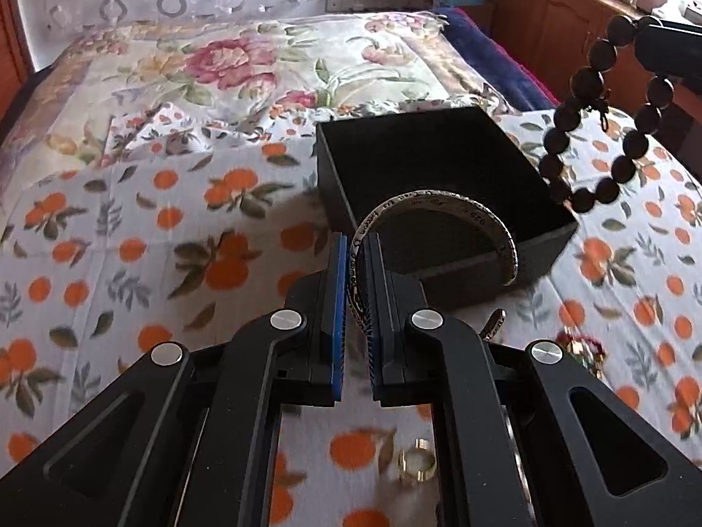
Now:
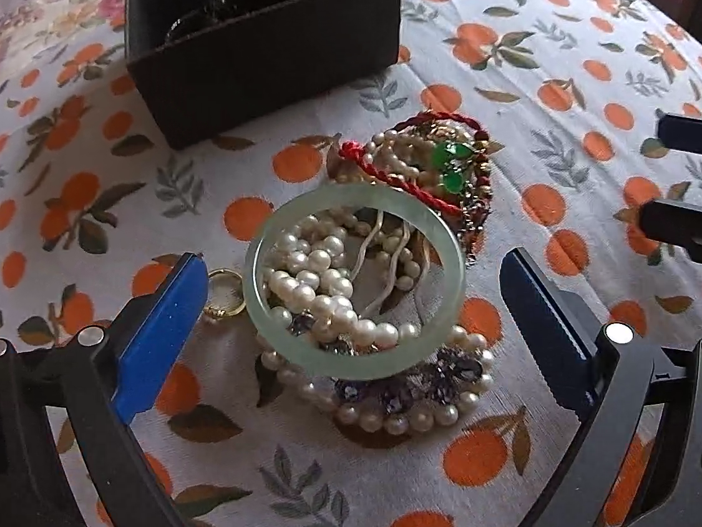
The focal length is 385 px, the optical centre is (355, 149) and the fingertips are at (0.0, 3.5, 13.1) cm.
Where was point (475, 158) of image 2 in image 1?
[594, 369]
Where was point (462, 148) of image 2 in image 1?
[588, 362]
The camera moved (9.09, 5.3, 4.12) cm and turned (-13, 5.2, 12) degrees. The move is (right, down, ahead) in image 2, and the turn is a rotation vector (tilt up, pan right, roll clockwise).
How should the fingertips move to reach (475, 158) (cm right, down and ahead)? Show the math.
Match in image 1: (594, 369)
Lens distortion: too large to triangulate
Depth ≈ 15.4 cm
Right of the camera ≈ 5.0 cm
Down from the camera ≈ 0.4 cm
From the fingertips = (right, down, depth) - fingertips = (5.0, 0.4, 15.4) - (0.0, 3.5, 13.1) = (5.0, -3.1, 2.3) cm
Between the fingers? no
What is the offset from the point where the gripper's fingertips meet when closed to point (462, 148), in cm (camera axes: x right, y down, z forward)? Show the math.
Match in image 1: (588, 362)
Lens distortion: too large to triangulate
Depth ≈ 15.4 cm
Right of the camera = (x - centre x) · depth / focal length = (462 - 355) · 15.4 / 385 = 4.3 cm
Down from the camera = (y - centre y) · depth / focal length = (148 - 149) · 15.4 / 385 = 0.0 cm
From the fingertips = (right, down, depth) - fingertips = (4.3, 0.0, 15.4) - (0.0, 3.5, 13.1) = (4.3, -3.5, 2.3) cm
Between the fingers? no
